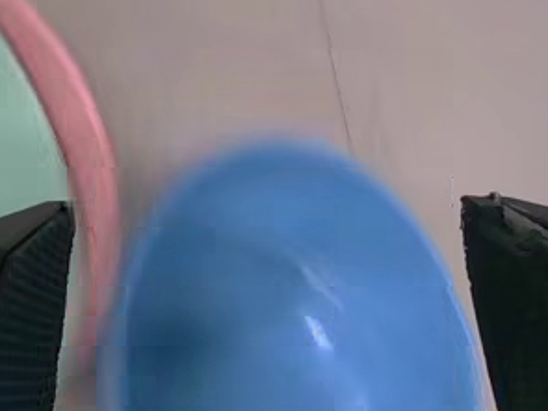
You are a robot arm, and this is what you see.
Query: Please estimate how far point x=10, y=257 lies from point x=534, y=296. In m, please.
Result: 0.057 m
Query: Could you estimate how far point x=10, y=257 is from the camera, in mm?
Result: 77 mm
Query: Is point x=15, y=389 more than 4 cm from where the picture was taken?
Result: Yes
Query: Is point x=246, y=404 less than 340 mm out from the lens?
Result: Yes
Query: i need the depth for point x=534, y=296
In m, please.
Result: 0.083 m
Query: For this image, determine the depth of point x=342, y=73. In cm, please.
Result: 35.6 cm
